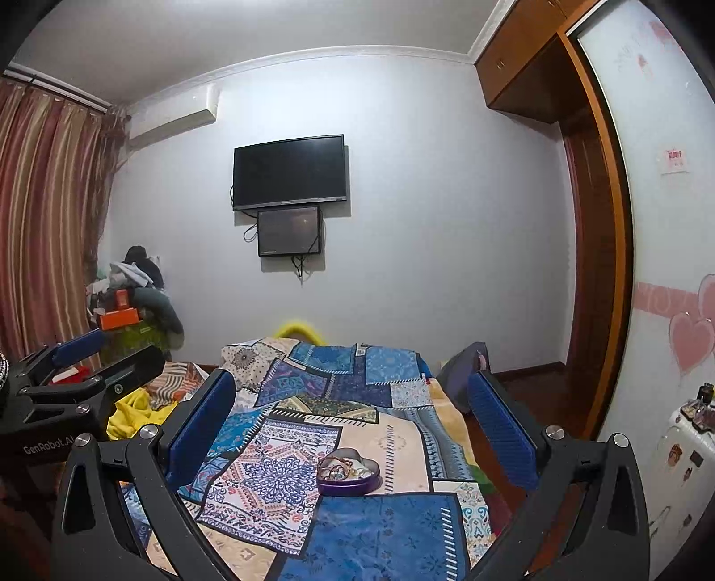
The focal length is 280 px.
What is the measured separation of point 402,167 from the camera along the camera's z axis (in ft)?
5.209

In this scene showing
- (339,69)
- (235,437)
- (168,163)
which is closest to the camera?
(235,437)

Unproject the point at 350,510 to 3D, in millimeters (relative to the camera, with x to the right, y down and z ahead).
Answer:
(3, 312, 313)

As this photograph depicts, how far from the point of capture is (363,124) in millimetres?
1551

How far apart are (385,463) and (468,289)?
4.910 feet

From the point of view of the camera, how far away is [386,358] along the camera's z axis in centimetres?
100.6

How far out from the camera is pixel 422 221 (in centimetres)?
163.5

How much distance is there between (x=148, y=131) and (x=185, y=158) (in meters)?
0.491

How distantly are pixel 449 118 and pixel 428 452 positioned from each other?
193.2 cm

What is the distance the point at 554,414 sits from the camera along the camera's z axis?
1.268 metres

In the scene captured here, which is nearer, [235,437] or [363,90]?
[235,437]

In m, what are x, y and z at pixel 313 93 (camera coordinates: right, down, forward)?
(-0.242, -1.396, 1.522)

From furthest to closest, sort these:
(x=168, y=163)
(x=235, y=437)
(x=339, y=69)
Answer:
(x=168, y=163)
(x=339, y=69)
(x=235, y=437)

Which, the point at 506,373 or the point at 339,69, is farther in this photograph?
the point at 506,373

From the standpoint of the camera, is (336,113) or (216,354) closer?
(336,113)

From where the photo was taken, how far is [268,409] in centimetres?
58.3

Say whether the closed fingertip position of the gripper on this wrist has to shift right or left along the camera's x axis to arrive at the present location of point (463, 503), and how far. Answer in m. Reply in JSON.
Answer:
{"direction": "right", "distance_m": 0.170}

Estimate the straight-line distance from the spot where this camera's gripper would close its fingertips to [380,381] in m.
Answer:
0.837

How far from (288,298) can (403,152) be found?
1196 millimetres

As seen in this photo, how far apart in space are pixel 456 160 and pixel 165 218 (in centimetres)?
210.4

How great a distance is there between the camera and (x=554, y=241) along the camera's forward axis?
1613mm

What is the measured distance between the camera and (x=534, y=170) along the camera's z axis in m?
1.541

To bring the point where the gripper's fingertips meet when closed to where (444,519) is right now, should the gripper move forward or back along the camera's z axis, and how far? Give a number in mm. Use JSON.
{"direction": "forward", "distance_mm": 139}

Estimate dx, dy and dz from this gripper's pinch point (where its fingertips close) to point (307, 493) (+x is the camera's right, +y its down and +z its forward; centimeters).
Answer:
(-6.6, 28.0, 22.7)

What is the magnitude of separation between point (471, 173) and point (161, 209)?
223.6 centimetres

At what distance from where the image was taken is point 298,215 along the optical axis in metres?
1.583

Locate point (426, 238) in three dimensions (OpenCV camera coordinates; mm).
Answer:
(485, -356, 1650)
